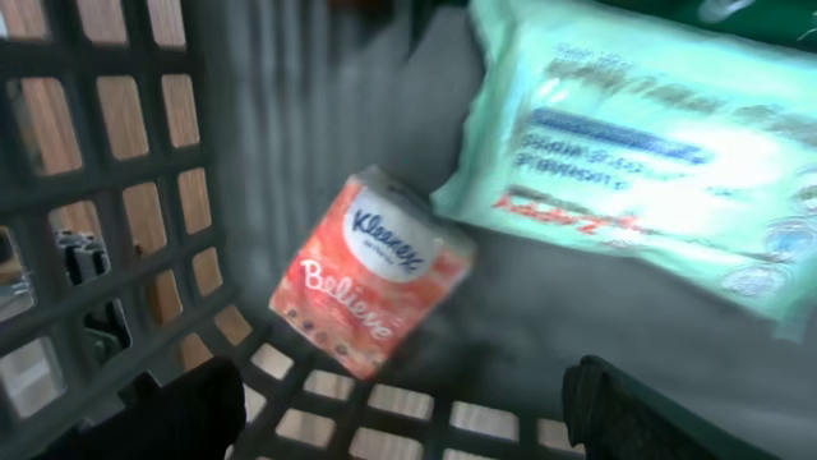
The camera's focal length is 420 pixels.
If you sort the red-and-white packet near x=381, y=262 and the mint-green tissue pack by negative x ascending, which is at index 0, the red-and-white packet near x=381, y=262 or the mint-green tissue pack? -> the mint-green tissue pack
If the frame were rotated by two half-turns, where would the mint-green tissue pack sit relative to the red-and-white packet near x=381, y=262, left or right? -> right
